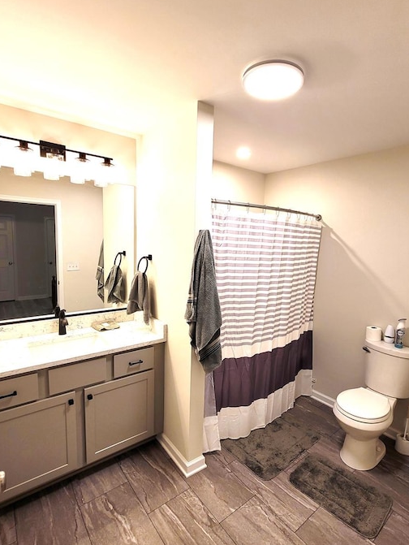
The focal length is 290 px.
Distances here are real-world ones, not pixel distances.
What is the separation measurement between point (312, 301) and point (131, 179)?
209cm

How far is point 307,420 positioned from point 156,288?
6.02 feet

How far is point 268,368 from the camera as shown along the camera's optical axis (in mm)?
2427

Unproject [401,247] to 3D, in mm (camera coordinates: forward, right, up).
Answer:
(2221, 1613, 204)

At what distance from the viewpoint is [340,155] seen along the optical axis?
99.5 inches

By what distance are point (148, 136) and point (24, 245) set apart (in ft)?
3.96

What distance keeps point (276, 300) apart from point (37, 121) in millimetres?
2207

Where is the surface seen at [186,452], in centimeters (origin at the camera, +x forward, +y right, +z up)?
(197, -12, -124)

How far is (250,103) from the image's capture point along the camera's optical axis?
5.62ft

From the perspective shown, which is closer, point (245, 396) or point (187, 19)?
point (187, 19)

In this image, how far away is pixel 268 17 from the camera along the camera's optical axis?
1.06 metres

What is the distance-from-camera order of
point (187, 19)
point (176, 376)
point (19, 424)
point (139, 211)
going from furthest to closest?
point (139, 211) > point (176, 376) > point (19, 424) > point (187, 19)

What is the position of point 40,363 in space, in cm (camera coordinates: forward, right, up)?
(170, -92, -52)

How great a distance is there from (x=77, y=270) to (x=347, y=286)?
2361 millimetres

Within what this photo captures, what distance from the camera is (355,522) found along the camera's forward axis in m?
1.60

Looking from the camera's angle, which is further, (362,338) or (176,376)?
(362,338)

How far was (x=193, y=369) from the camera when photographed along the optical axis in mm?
1913

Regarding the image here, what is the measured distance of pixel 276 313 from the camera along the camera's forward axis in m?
2.47

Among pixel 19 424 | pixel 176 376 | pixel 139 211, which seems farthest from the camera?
pixel 139 211

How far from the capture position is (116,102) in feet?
6.18

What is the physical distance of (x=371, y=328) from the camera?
92.5 inches

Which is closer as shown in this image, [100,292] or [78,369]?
[78,369]

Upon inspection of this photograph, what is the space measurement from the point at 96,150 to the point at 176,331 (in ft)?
4.97
